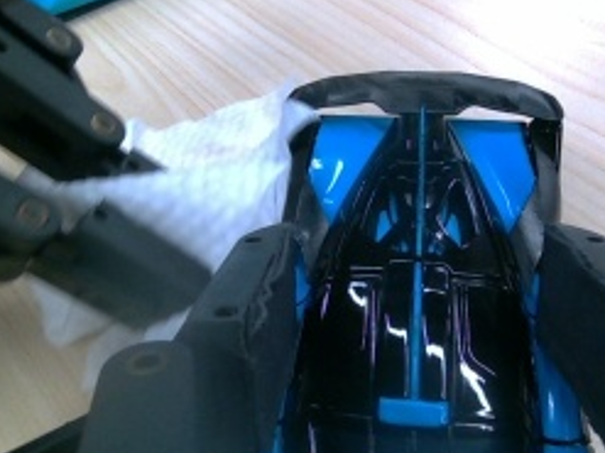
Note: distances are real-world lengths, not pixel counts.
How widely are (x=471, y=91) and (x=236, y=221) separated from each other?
0.06 metres

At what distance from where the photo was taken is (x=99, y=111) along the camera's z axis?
0.12 m

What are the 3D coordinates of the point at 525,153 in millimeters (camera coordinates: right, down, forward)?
(46, -15, 106)

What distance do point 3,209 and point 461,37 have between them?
0.16m

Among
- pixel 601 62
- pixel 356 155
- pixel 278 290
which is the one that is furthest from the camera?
pixel 601 62

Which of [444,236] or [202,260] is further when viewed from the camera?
[202,260]

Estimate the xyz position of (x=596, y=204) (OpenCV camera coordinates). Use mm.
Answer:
(83, -6, 142)

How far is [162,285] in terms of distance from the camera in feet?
0.36

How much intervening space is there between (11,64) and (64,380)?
2.86 inches

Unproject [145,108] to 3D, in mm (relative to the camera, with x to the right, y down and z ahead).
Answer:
(-54, -41, 196)

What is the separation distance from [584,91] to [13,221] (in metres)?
0.17

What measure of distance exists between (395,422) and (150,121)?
0.485ft

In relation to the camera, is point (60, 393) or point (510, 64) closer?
point (60, 393)

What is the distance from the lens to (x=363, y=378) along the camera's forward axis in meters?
0.08

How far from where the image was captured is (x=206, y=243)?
12.2 centimetres

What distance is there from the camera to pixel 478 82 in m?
0.12

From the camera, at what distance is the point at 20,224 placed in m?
0.10

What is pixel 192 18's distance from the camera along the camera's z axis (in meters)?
0.23

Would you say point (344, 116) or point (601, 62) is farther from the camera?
point (601, 62)

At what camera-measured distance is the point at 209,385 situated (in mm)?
67

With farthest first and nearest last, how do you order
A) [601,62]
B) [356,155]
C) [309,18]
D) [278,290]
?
[309,18] > [601,62] > [356,155] > [278,290]

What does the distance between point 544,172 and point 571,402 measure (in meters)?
0.05

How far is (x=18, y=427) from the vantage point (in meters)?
0.13
